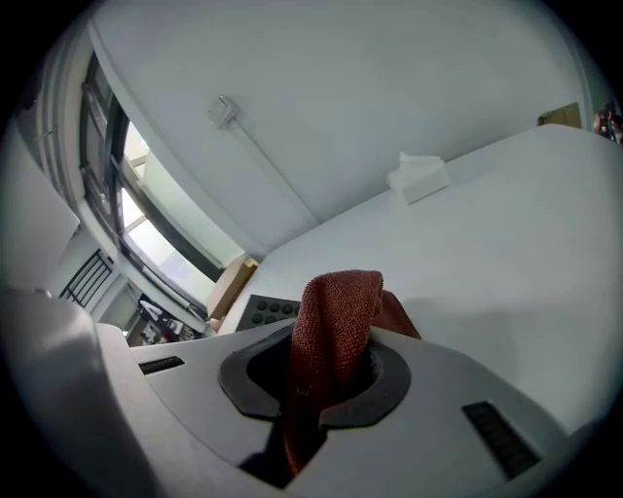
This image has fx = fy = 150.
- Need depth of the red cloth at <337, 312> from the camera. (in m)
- 0.072 meters.
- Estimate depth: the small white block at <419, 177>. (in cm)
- 21.3 centimeters.
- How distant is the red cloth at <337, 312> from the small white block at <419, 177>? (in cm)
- 27.1 centimeters.
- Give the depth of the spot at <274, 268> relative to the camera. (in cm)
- 45.9 centimeters.
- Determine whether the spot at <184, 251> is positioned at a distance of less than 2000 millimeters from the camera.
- Yes.
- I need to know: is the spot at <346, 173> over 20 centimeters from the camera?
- Yes.
